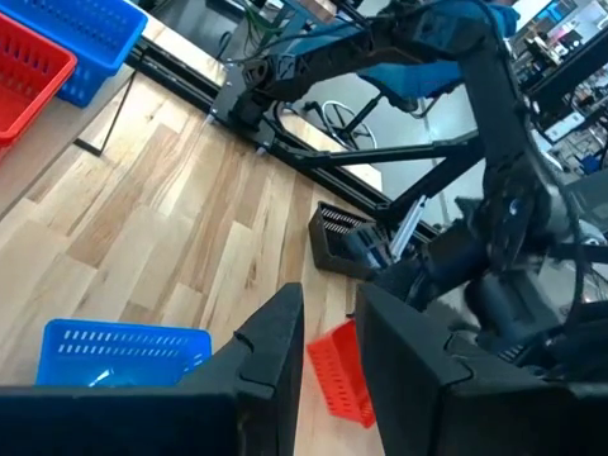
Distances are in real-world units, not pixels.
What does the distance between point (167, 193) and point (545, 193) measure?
469 millimetres

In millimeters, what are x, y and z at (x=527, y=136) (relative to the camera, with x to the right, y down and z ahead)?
(230, -95, 424)

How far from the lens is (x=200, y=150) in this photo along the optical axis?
0.679m

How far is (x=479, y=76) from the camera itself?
464 mm

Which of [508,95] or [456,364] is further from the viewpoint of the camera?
[508,95]

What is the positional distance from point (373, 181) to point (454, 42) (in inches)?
19.36

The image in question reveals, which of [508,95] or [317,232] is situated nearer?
[508,95]

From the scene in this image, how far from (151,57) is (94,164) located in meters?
0.281

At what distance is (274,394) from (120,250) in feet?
1.615

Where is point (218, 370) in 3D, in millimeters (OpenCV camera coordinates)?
(-13, 21, 61)

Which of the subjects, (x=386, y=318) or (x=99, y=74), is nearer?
(x=386, y=318)

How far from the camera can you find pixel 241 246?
0.615 m

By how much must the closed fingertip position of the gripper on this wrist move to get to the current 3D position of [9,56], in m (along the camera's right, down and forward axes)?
(-0.245, -0.158, 0.214)

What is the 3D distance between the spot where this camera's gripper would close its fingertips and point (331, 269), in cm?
59.5

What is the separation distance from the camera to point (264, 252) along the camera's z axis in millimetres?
634

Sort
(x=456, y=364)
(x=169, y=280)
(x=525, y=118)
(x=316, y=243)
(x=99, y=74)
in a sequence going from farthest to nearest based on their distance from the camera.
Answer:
(x=316, y=243) → (x=169, y=280) → (x=525, y=118) → (x=99, y=74) → (x=456, y=364)

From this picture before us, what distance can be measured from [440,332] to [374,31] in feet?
1.849

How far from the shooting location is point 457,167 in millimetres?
779

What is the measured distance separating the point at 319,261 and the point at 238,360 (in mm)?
625

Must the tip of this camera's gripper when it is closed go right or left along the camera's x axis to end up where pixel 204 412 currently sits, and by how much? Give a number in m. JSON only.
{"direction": "left", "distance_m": 0.017}

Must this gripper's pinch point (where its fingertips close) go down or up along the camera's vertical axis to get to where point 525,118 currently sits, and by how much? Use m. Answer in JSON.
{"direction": "up", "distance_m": 0.134}

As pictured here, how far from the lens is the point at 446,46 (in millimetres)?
493

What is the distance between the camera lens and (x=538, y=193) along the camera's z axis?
39.8 cm

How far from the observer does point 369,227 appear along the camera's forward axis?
780mm

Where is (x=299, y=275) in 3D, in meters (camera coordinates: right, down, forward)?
(-0.007, 0.076, 0.656)

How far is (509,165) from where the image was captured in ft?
1.394

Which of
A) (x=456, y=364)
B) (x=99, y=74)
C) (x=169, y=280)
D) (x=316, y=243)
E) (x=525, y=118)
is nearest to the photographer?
(x=456, y=364)
